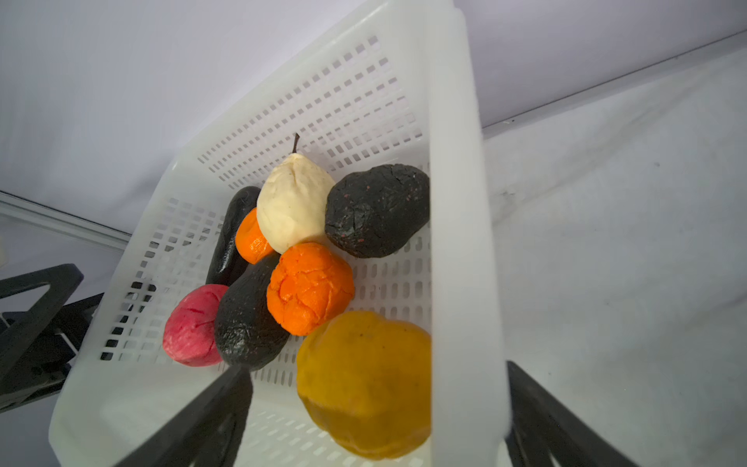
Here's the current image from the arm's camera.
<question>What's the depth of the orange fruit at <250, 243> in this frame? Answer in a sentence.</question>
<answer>The estimated depth of the orange fruit at <250, 243> from the camera is 248 mm.</answer>
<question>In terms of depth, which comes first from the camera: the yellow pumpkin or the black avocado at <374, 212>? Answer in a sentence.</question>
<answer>When the yellow pumpkin and the black avocado at <374, 212> are compared by distance to the camera, the closer is the yellow pumpkin.</answer>
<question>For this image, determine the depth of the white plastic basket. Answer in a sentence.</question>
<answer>The white plastic basket has a depth from the camera of 190 mm.</answer>
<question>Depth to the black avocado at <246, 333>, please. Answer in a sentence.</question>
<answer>In this image, the depth of the black avocado at <246, 333> is roughly 197 mm.</answer>
